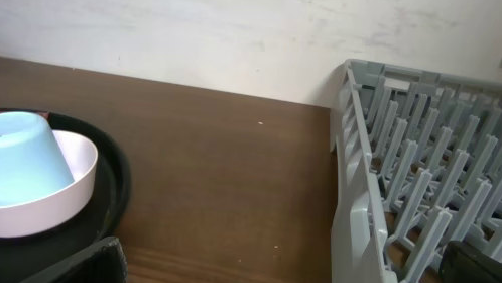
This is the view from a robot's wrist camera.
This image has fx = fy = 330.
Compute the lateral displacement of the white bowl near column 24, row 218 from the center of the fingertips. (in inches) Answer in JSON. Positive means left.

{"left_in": 8.1}

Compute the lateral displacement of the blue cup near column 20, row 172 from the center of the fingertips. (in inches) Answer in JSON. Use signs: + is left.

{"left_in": 8.1}

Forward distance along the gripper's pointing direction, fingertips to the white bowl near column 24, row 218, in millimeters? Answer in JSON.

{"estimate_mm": 137}

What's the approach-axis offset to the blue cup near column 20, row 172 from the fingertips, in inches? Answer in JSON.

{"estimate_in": 5.9}

